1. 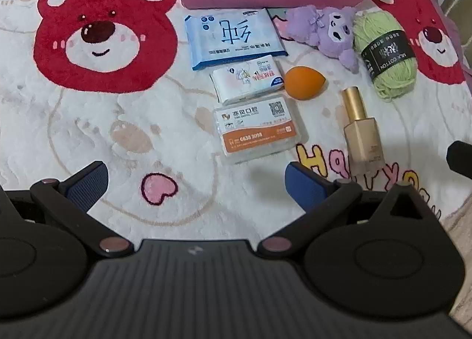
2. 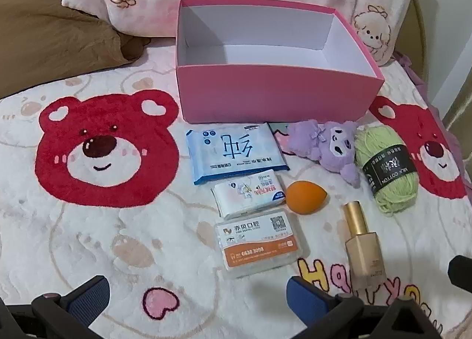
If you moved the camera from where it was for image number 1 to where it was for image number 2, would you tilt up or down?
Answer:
Up.
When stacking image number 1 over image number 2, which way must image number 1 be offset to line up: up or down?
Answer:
Down.
